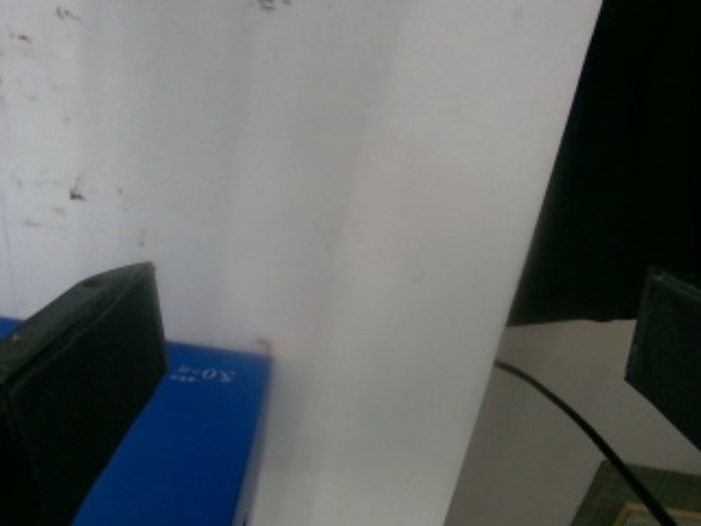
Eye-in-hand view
please estimate depth for the spot at pixel (309,364)
30.0 cm
If I'm looking through this camera, how far away is the spot at pixel (106,176)?
25.6 cm
Estimate the camera's range to the spot at pixel (664,115).
36.1 cm
How far from the camera would you say the spot at pixel (233,229) is?
26.8 cm
Which is further off, the spot at pixel (603,410) or the spot at pixel (86,222)?
the spot at pixel (603,410)
How much is the distance from the spot at pixel (233,229) to the spot at pixel (603,410)?
119.4 cm
From this vantage point, how far off is the spot at pixel (412,169)?
25.9 cm
